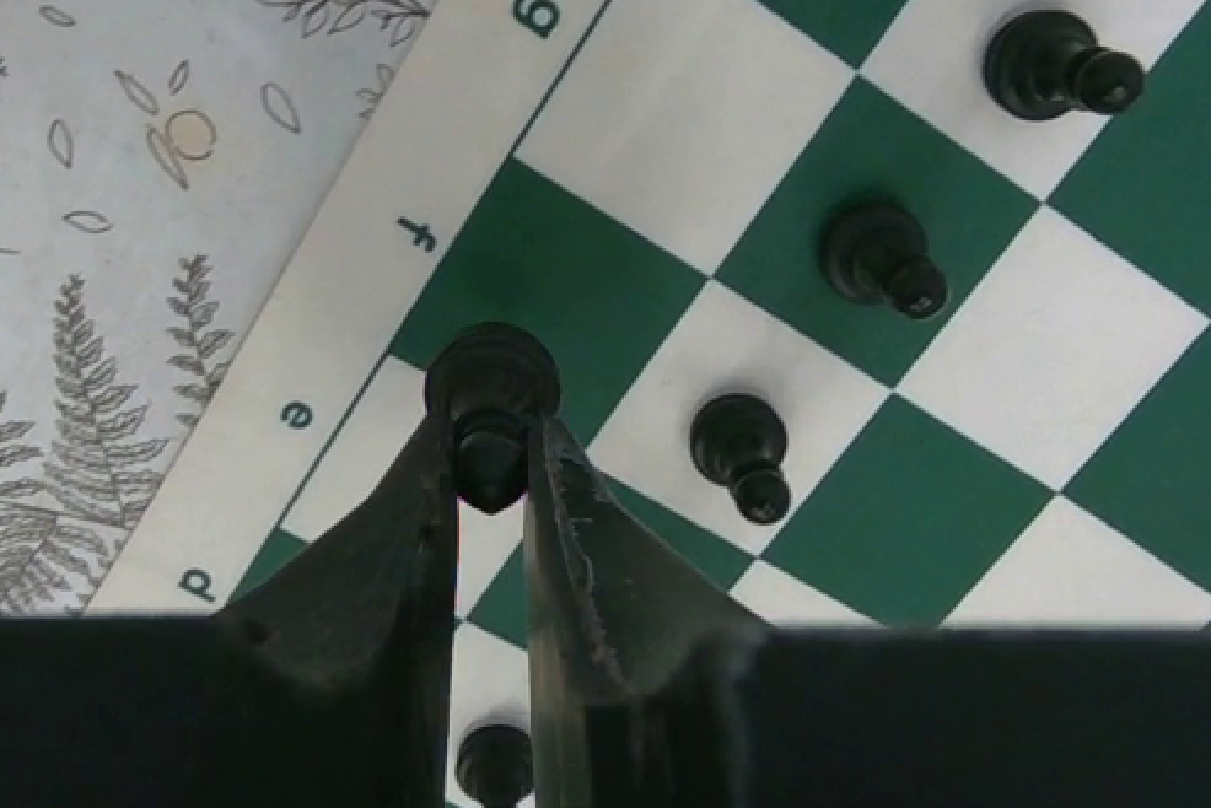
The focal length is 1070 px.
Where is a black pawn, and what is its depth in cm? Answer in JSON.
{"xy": [1052, 72], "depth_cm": 14.7}
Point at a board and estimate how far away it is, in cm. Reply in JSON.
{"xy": [1197, 426], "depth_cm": 17.6}
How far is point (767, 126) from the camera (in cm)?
15.7
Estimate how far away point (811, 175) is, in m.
0.160
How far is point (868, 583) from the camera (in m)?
0.186
